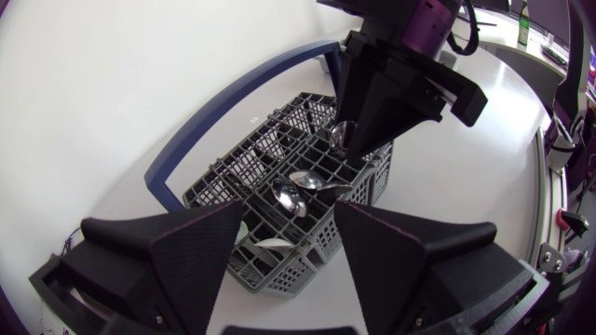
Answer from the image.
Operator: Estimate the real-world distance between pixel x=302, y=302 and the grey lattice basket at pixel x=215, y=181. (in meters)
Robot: A string stretched from pixel x=302, y=302 to the grey lattice basket at pixel x=215, y=181 would measure 0.182 m.
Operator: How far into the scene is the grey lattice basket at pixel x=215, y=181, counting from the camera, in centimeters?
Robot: Looking through the camera, the grey lattice basket at pixel x=215, y=181 is about 22.4 cm away.
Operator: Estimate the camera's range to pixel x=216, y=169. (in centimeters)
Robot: Relative to the camera, pixel x=216, y=169 sits at a depth of 23.6 cm.
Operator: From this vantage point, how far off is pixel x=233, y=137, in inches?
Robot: In camera coordinates, pixel x=233, y=137 has a depth of 18.7 in.
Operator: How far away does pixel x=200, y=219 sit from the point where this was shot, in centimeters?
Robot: Pixel x=200, y=219 lies at roughly 6.5 cm from the camera.
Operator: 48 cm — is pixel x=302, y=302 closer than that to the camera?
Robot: yes
